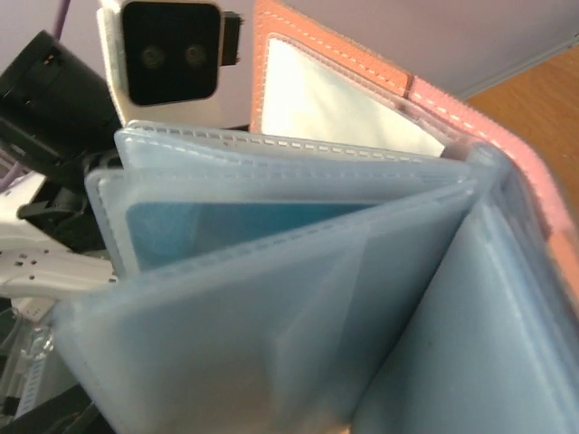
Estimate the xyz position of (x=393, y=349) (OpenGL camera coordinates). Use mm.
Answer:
(28, -35, -93)

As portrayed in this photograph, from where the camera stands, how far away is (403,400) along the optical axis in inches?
3.34

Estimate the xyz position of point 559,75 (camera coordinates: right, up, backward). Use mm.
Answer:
(431, 220, -556)

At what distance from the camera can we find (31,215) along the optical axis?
0.267 metres

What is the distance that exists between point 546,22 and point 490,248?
0.772 m

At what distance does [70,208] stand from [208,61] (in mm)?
169

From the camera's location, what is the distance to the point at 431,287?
79mm

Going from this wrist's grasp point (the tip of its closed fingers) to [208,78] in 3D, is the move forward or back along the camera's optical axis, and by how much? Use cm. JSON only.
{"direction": "forward", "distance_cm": 6.8}

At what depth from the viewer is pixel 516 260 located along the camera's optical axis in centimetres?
6.0

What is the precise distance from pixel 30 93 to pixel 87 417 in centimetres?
19.5

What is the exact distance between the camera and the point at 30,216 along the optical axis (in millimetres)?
268

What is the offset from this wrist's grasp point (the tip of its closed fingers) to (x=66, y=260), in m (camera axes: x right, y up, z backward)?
(-0.258, -0.020, -0.316)

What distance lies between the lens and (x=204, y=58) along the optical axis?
0.157 metres

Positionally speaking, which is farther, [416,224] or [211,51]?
[211,51]

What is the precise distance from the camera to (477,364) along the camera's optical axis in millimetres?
62

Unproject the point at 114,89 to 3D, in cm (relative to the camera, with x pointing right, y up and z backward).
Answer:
(-7.2, 5.2, -14.7)

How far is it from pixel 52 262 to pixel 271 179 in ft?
1.416

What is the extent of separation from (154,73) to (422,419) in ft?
0.501

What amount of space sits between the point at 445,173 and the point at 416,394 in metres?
0.050

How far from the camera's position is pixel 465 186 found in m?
0.068

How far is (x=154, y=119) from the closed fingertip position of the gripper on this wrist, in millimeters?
116

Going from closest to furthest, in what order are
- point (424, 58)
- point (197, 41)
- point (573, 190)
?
point (197, 41) < point (573, 190) < point (424, 58)

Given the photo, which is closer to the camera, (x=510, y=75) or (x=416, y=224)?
(x=416, y=224)

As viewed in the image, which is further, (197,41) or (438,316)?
(197,41)

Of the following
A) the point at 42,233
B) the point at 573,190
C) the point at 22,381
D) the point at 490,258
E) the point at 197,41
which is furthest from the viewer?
the point at 22,381

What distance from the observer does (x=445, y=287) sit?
0.074 metres

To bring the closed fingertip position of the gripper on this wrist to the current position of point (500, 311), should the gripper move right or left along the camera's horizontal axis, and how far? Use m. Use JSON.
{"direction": "right", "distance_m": 0.035}
